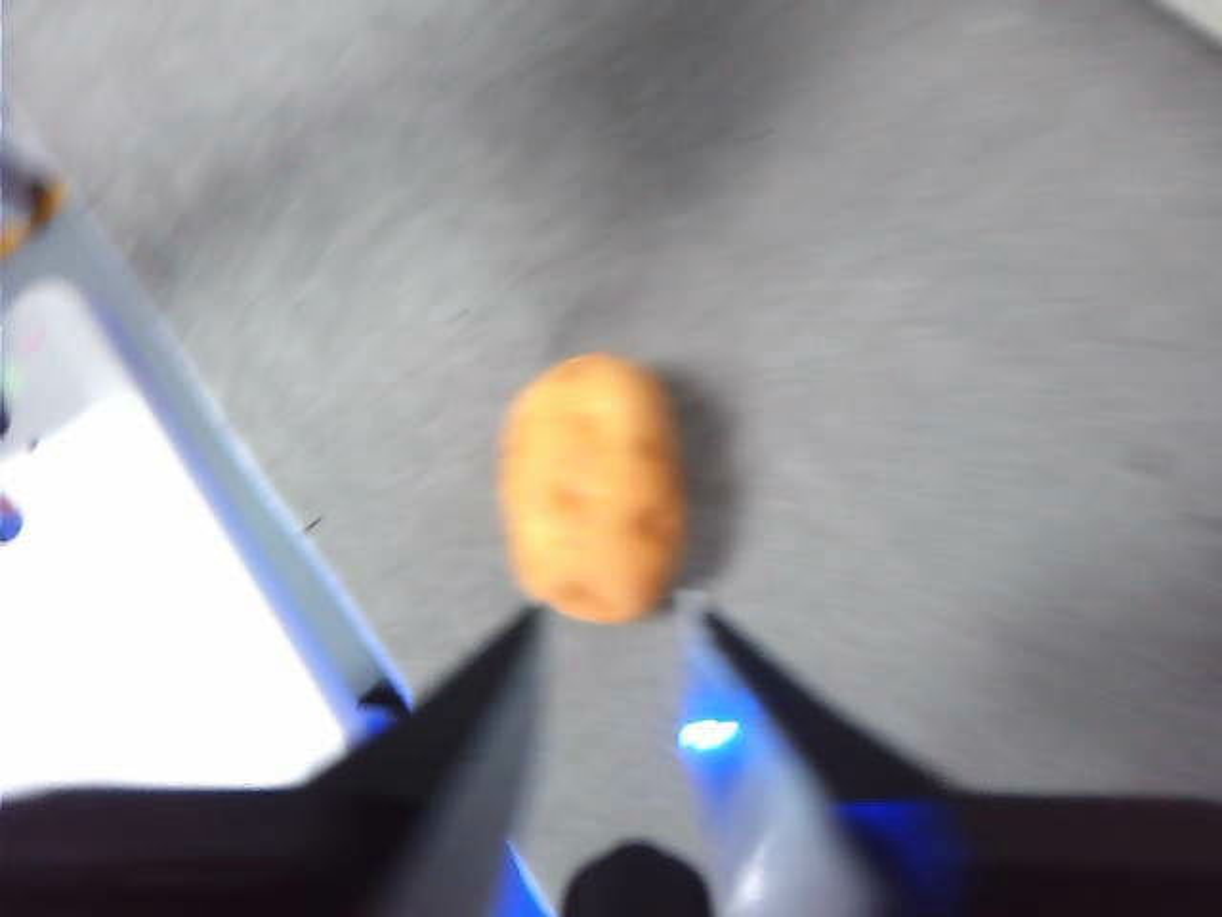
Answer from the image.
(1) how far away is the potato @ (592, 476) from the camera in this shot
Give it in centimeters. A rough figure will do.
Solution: 28 cm
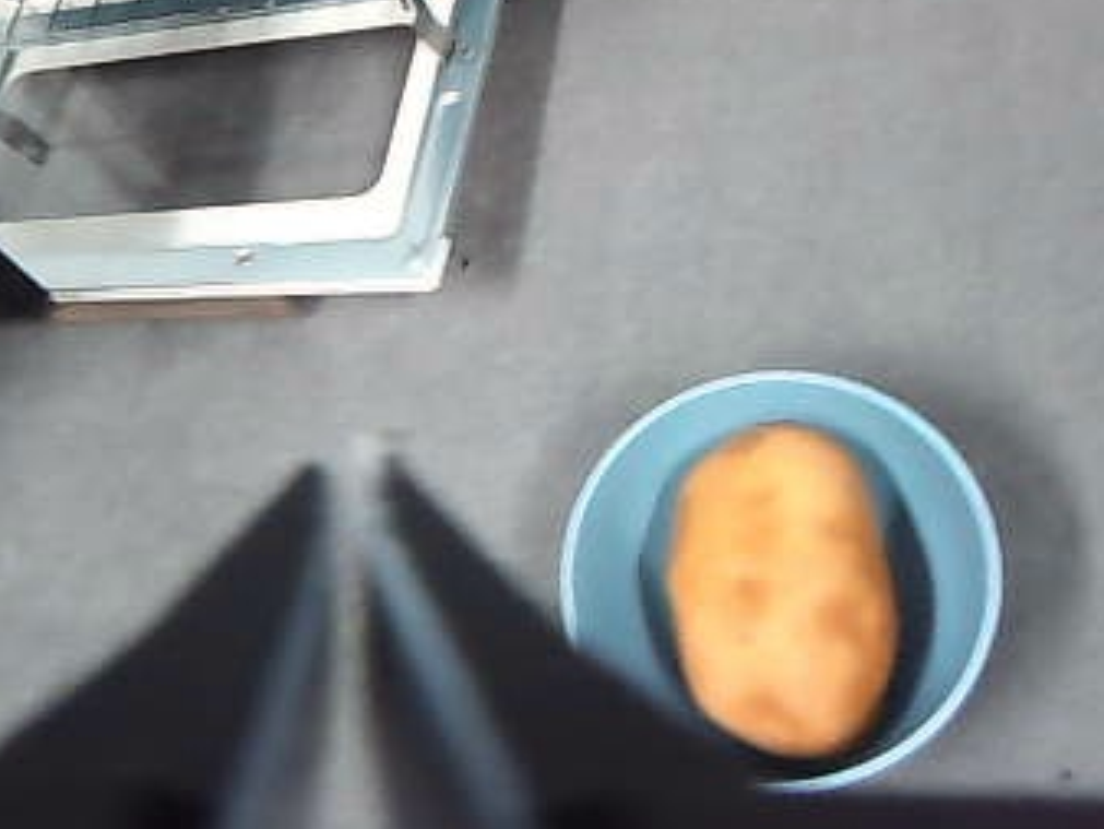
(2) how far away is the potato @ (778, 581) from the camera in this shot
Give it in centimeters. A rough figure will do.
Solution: 41 cm
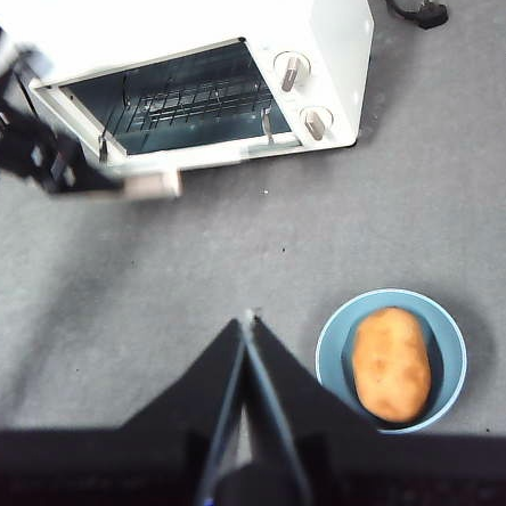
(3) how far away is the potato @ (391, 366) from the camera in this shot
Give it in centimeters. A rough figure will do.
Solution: 41 cm
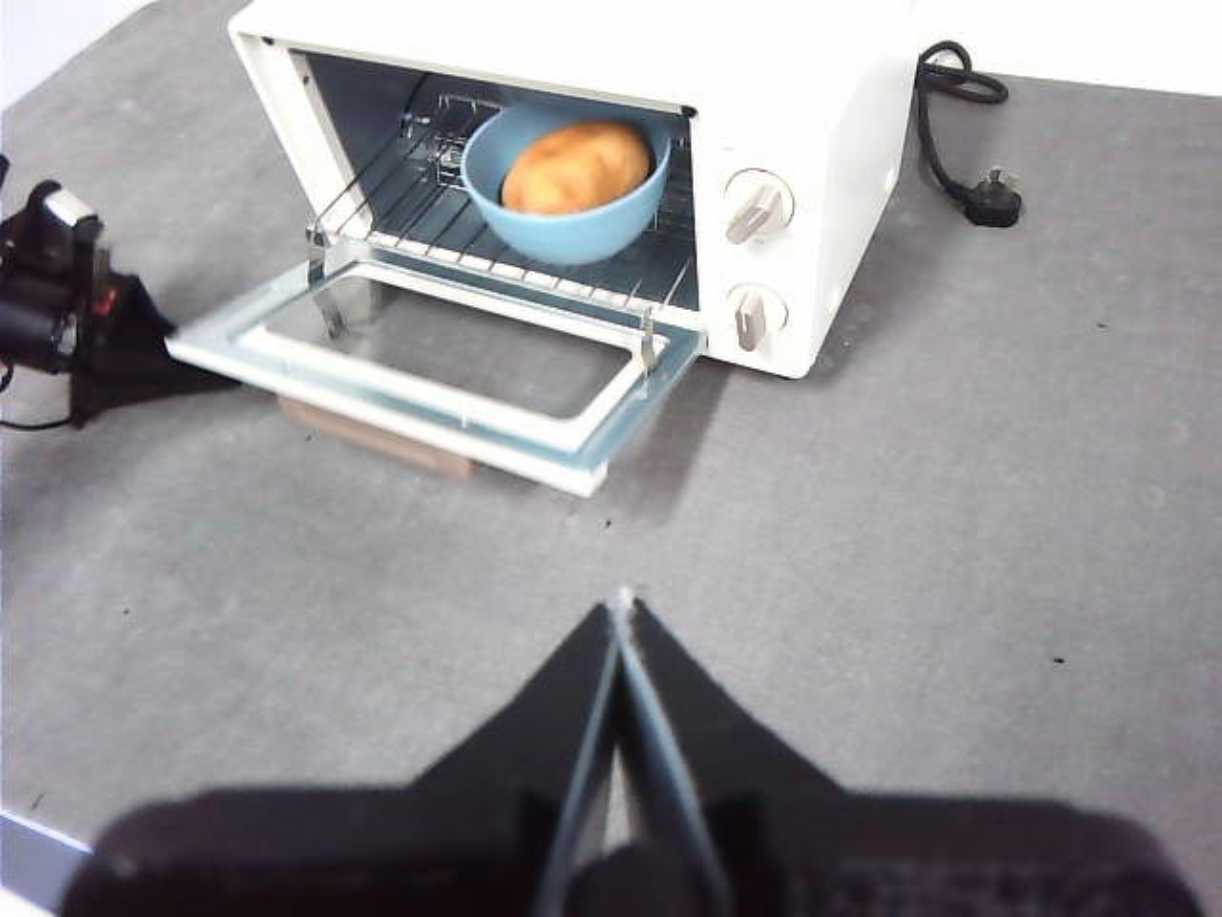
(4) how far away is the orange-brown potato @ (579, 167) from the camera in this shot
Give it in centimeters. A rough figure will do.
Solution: 48 cm
